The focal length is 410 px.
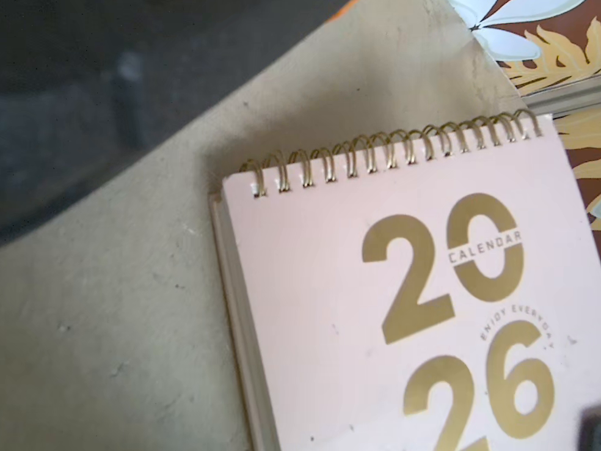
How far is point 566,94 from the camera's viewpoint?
1.942ft

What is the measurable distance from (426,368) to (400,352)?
0.036 feet

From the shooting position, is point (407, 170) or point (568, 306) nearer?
point (407, 170)

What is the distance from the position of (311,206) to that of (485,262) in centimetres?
7.5

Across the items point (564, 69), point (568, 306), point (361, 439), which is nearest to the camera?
point (361, 439)

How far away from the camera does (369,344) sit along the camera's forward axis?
12.8 cm

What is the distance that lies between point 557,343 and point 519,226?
0.044 metres

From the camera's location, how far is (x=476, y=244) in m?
0.159

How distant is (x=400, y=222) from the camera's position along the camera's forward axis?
142mm

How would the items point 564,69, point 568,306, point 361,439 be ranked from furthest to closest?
point 564,69 > point 568,306 > point 361,439

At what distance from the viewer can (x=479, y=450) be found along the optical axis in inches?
5.74

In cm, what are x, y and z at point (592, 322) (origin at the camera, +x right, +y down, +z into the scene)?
(12.1, 3.7, 18.1)

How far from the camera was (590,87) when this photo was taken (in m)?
0.573

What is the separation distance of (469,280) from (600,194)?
1.842ft

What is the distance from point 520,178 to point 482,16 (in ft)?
1.291

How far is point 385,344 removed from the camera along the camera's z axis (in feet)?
0.429

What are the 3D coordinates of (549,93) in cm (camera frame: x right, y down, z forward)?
(36.6, -18.5, 60.9)

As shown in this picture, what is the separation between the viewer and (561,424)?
0.165 metres

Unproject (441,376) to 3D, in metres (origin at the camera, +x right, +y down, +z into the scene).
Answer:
(0.045, 0.045, 0.140)

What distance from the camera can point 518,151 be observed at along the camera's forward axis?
7.04 inches

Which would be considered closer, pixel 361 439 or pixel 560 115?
pixel 361 439

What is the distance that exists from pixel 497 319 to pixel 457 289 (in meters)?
0.021

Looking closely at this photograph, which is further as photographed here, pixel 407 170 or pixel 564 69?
pixel 564 69
